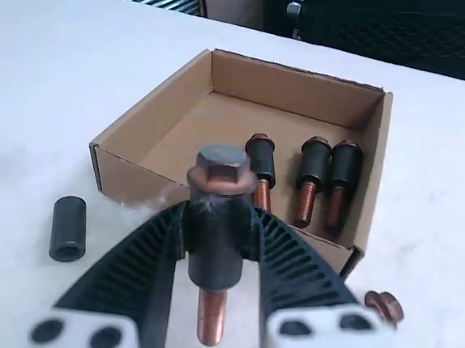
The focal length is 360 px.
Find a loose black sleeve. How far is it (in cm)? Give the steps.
Position in the image: (68, 227)
Opposite edges: (66, 262), (69, 196)
Apparent span = √((69 - 66)² + (262 - 196)²) = 66 px
True span ≈ 3.9 cm
Distance = focal length × true span / apparent span = 360 × 3.9 / 66 = 21.3 cm
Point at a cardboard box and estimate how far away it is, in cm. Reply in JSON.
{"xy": [149, 133], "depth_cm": 25.6}
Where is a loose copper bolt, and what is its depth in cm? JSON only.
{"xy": [385, 307], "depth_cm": 17.3}
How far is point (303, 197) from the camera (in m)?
0.228
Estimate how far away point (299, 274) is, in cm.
9.2
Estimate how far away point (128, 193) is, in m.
0.218
